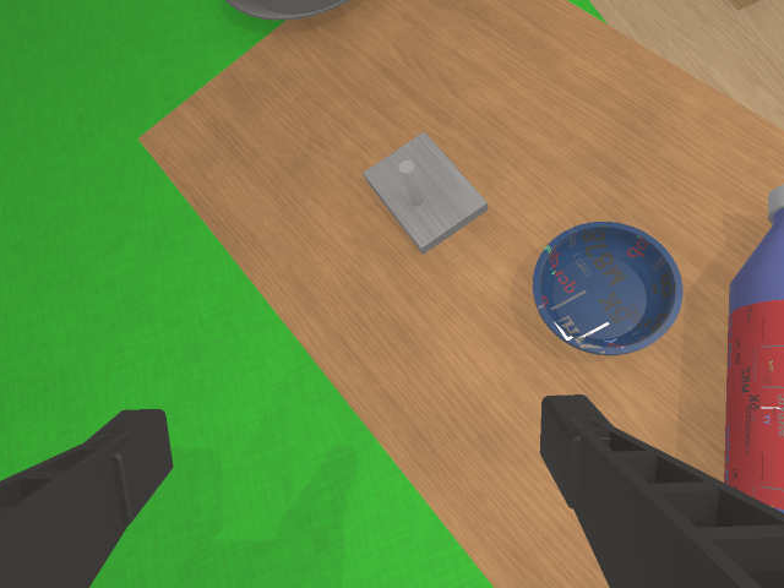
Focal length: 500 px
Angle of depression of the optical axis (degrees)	67 degrees
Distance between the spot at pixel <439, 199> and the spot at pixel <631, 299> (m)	0.14m
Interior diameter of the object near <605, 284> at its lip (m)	0.07m
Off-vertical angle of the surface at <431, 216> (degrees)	90 degrees
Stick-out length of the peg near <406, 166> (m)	0.04m
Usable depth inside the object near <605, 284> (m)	0.02m
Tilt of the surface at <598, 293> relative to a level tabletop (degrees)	0 degrees
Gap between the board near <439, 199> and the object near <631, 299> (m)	0.05m
